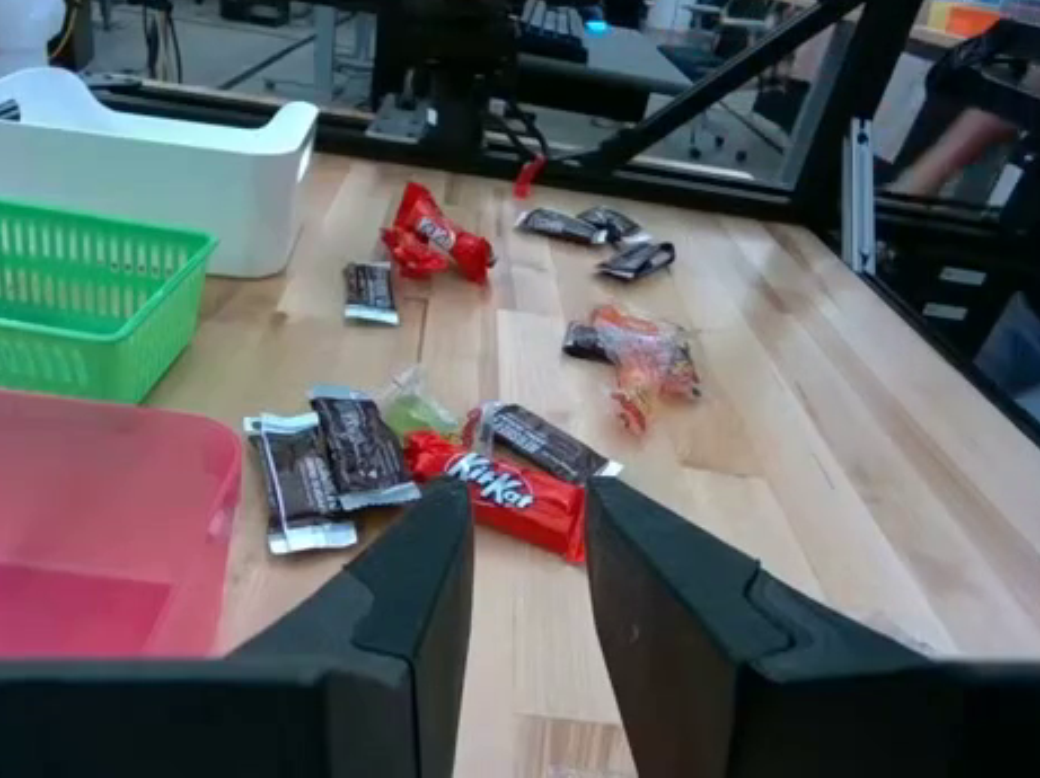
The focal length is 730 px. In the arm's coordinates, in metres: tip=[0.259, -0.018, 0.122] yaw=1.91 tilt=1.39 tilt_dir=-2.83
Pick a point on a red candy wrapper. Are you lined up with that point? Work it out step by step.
Red candy wrapper: at (526, 499)
Going straight down, the gripper lands: below the image
Error right in the image: about 0.032 m
Error up in the image: about 0.146 m
Image right, in the arm's axes = (cos(yaw), sin(yaw)) = (cos(1.91), sin(1.91)) = (-0.333, 0.943)
Image up, in the arm's axes = (-sin(yaw), cos(yaw)) = (-0.943, -0.333)
Move = error right * image right + error up * image up = 0.032 * (-0.333, 0.943) + 0.146 * (-0.943, -0.333) = (-0.148, -0.018) m
Target = tip + move = (0.259, -0.018) + (-0.148, -0.018) = (0.111, -0.036) m
Length of the move = sqrt((-0.148)^2 + (-0.018)^2) = 0.149 m
Lined up (within 0.02 m)? 0.149 >= 0.02, so no
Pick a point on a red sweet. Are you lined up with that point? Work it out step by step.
Red sweet: at (420, 260)
Going straight down, the gripper lands: below the image
Error right in the image: about -0.024 m
Error up in the image: about 0.368 m
Image right, in the arm's axes = (cos(yaw), sin(yaw)) = (cos(1.91), sin(1.91)) = (-0.333, 0.943)
Image up, in the arm's axes = (-sin(yaw), cos(yaw)) = (-0.943, -0.333)
Move = error right * image right + error up * image up = -0.024 * (-0.333, 0.943) + 0.368 * (-0.943, -0.333) = (-0.339, -0.145) m
Target = tip + move = (0.259, -0.018) + (-0.339, -0.145) = (-0.080, -0.163) m
Length of the move = sqrt((-0.339)^2 + (-0.145)^2) = 0.369 m
Lined up (within 0.02 m)? 0.369 >= 0.02, so no
